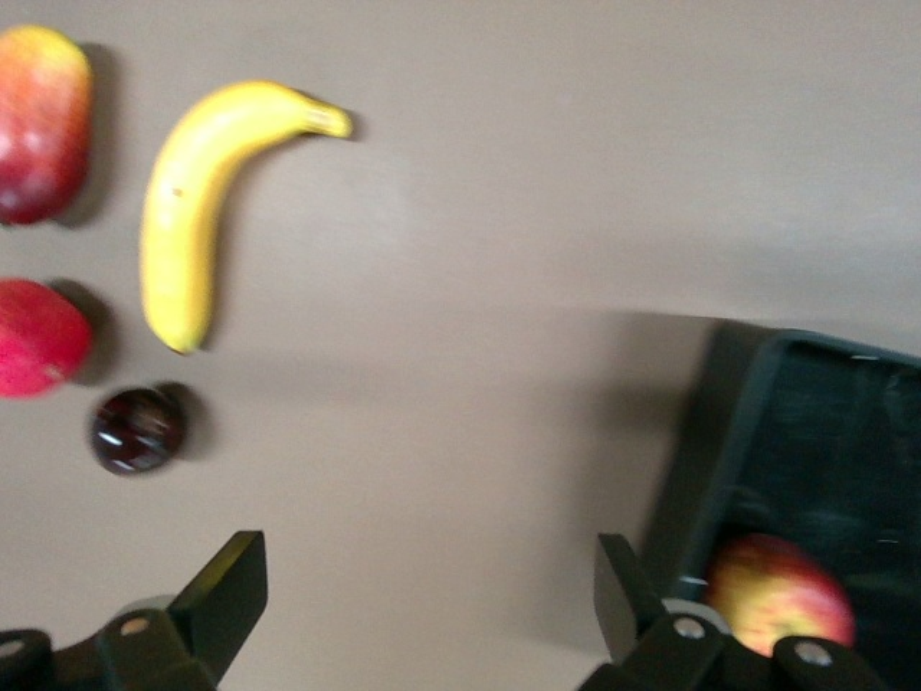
Question: gripper to the box @ 828,432: go left or go right?
Answer: right

Question: Please report the distance between the fingertips and the banana @ 192,202. In cm, please. Leave out the unit.
Answer: 27.6

Question: Along the approach vector, what's the offset from the TCP to the box @ 828,432 (cm)? Leave out the unit.
Answer: 18.8

